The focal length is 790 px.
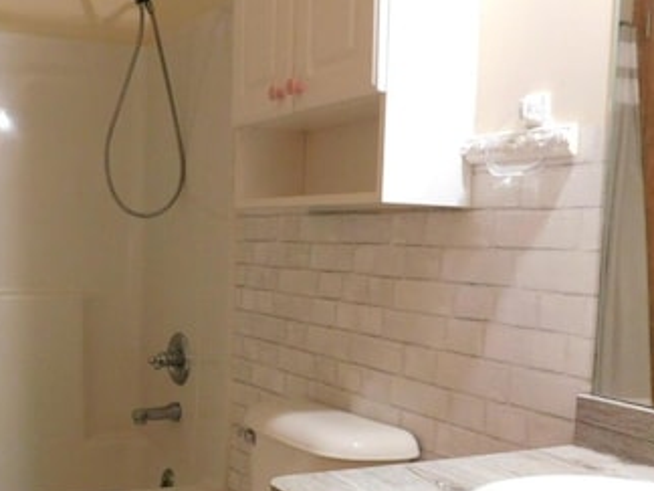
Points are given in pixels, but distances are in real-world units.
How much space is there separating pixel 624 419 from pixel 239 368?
119cm

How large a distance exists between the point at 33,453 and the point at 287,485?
1.93m

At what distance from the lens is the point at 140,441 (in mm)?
2745

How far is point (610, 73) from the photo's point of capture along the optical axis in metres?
1.26

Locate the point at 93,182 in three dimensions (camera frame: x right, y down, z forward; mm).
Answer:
(-846, -228, 2801)

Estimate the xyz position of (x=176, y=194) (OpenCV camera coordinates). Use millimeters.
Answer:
(-501, -167, 2598)

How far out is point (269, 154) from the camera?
72.2 inches

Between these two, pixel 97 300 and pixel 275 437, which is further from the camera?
pixel 97 300

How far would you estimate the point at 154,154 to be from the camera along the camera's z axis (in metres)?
2.80

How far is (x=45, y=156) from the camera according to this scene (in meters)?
2.70

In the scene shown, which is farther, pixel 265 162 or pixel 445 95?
pixel 265 162

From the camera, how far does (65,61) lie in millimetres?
2735

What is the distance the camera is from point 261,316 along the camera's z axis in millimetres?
2065

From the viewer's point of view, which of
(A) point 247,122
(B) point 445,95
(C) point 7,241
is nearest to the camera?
(B) point 445,95

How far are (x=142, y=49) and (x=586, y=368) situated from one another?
209 centimetres

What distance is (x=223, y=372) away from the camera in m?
2.23

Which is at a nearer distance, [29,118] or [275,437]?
[275,437]

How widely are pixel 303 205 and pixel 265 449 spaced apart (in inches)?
20.8

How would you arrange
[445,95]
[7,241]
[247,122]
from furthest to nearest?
[7,241] → [247,122] → [445,95]

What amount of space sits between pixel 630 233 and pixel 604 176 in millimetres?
92

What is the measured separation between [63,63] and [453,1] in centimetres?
174

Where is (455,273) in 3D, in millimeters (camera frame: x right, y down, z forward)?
(226, 54, 1478)

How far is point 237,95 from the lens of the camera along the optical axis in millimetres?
1759
